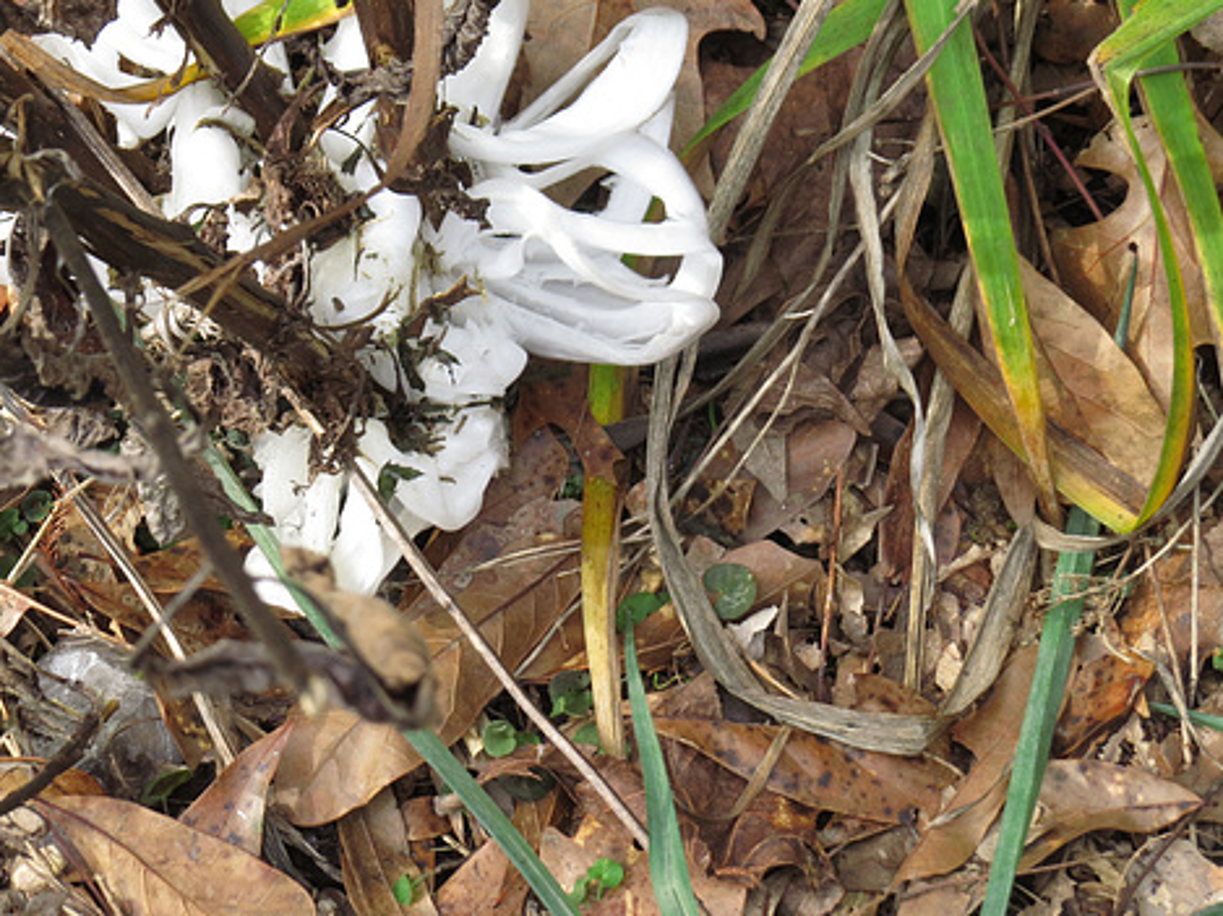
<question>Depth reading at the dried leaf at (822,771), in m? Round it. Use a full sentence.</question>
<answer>Measured from the camera, the dried leaf at (822,771) is 0.37 metres away.</answer>
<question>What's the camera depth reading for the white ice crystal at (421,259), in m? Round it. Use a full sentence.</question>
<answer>The depth at the white ice crystal at (421,259) is 0.35 metres.</answer>
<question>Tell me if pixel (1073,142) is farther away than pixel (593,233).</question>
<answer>Yes.</answer>
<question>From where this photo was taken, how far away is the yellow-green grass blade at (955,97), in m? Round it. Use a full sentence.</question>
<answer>From where the picture was taken, the yellow-green grass blade at (955,97) is about 0.36 metres away.</answer>
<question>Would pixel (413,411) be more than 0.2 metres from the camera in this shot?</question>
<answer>Yes.</answer>
